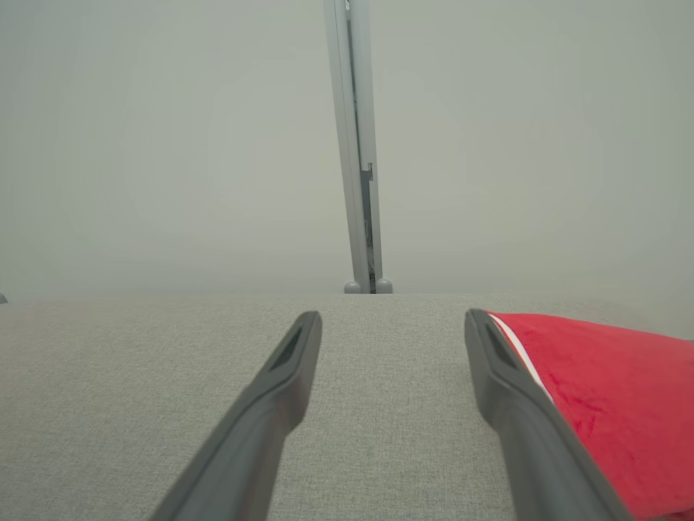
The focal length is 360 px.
Input: How far is point (341, 250) from me, looking through this camera? Report lengths in inches. Return JSON.
Output: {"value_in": 31.2}
Input: How far is point (233, 246) from me, looking through this camera? Report lengths in inches. Return JSON.
Output: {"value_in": 32.6}
Input: How far is point (563, 144) from me, looking through this camera? Report lengths in inches. Return JSON.
Output: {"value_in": 25.2}
Input: How far is point (562, 446) from me, looking through this camera? Report lengths in inches. Return JSON.
Output: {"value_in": 2.3}
Input: How far is point (39, 103) from me, looking through this camera? Report lengths in inches. Return JSON.
Output: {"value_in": 30.3}
